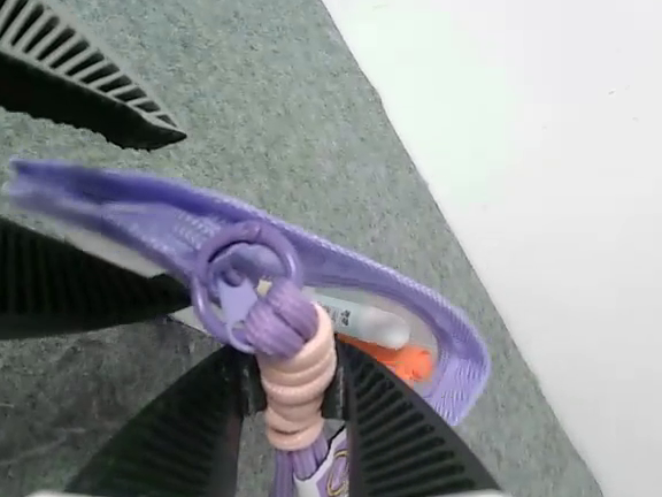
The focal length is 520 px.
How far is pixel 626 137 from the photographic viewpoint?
0.389 m

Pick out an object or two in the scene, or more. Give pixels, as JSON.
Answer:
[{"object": "pouch", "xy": [392, 287]}]

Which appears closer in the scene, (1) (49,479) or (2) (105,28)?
(1) (49,479)

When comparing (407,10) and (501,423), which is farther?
(407,10)

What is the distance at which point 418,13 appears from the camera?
48.3 cm

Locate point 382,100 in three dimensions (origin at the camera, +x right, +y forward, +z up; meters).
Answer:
(0.053, 0.537, 0.153)

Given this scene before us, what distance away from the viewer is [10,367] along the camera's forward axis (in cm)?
26.2

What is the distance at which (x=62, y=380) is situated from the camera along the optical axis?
10.72 inches

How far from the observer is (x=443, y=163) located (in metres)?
0.506

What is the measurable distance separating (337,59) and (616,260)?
32.0 cm

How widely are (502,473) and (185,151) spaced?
0.350m

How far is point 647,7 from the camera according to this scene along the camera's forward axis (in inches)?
14.14

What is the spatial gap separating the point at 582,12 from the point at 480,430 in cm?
33.3

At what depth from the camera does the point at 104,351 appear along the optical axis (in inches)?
11.39

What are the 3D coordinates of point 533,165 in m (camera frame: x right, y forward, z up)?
(0.173, 0.444, 0.071)

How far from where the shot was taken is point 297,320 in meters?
0.095

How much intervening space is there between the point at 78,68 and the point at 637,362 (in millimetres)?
458

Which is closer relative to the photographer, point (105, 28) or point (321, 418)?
point (321, 418)
